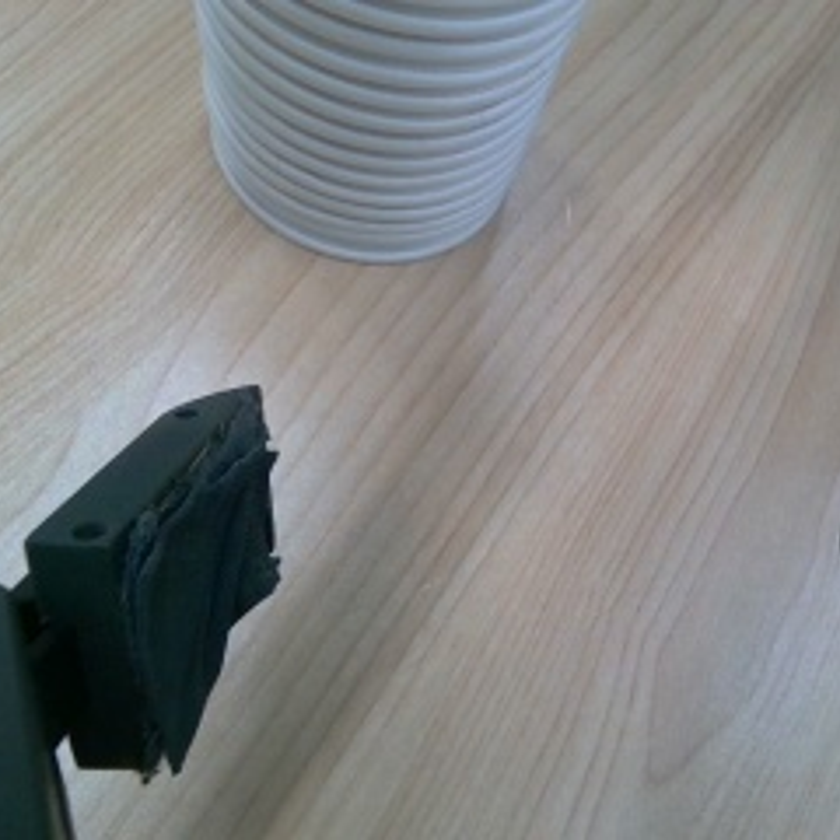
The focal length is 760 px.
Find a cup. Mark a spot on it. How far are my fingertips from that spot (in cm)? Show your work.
Where the fingertips would meet: at (547, 471), depth ≈ 11.4 cm
Cup: at (376, 96), depth ≈ 12.6 cm
Forward = object depth − fingertip depth = 12.6 − 11.4 = 1.2 cm
Right of the fingertips ≈ -2.7 cm
Down from the fingertips ≈ -6.2 cm
Total distance = √(forward² + right² + down²) = √(1.2² + (-2.7)² + (-6.2)²) = 6.9 cm
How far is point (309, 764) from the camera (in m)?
0.13
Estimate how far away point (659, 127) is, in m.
0.21
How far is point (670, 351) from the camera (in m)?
0.18
